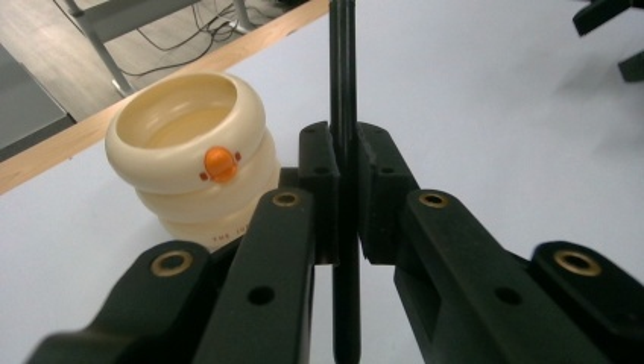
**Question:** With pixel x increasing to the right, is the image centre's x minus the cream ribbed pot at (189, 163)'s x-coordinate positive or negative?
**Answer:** positive

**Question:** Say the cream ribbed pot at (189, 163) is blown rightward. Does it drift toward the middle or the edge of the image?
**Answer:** the middle

